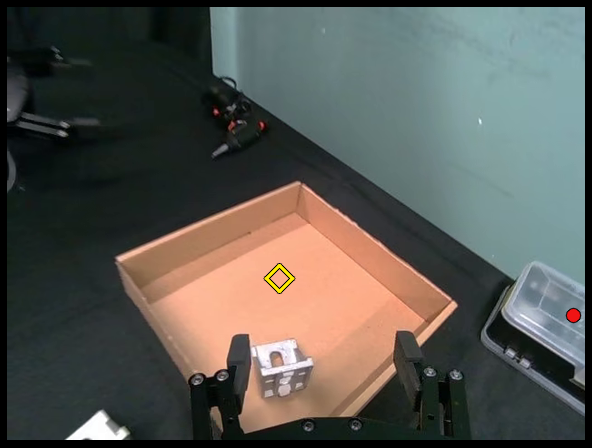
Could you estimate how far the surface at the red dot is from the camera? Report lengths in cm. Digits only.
30.0
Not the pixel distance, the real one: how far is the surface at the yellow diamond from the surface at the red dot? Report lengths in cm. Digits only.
25.4
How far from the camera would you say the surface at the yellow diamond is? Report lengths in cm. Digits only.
33.8
